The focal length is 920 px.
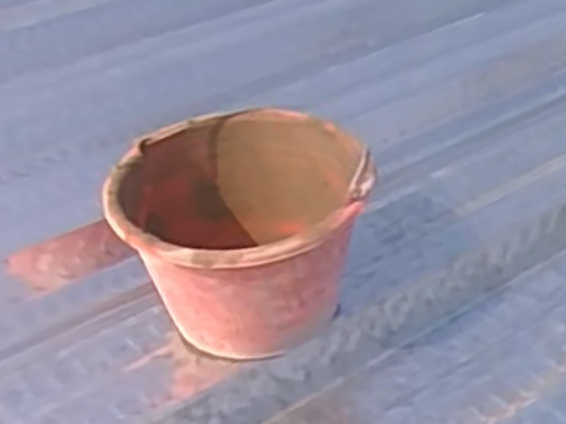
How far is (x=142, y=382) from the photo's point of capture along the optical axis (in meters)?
0.842

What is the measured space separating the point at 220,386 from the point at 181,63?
0.693 metres

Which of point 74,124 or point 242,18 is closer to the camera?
point 74,124

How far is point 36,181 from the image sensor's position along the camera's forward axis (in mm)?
1270

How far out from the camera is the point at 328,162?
896 millimetres

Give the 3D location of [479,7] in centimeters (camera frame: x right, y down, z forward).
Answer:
(34.1, -35.6, 157.3)

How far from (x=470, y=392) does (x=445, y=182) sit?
31.2 cm

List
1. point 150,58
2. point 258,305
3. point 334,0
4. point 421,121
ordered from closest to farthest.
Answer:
point 258,305 < point 421,121 < point 150,58 < point 334,0

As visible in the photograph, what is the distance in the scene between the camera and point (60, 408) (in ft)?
2.694

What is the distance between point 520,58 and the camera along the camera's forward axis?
133.7cm

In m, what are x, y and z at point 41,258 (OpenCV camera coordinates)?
(-0.272, 0.053, 1.064)

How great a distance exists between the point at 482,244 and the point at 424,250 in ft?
0.211

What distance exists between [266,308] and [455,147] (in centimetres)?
53.2

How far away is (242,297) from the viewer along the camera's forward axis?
2.573 ft

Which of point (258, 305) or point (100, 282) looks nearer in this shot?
point (258, 305)

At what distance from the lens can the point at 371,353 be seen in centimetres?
89.9

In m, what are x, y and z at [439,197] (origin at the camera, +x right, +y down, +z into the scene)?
(0.179, -0.017, 1.046)

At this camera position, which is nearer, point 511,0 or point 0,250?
point 0,250

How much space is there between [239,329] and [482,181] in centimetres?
39.8

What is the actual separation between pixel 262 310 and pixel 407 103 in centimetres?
55.4

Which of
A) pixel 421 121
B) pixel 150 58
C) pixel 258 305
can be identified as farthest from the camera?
pixel 150 58

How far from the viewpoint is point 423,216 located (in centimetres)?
101.5

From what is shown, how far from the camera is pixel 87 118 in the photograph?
1.297 m
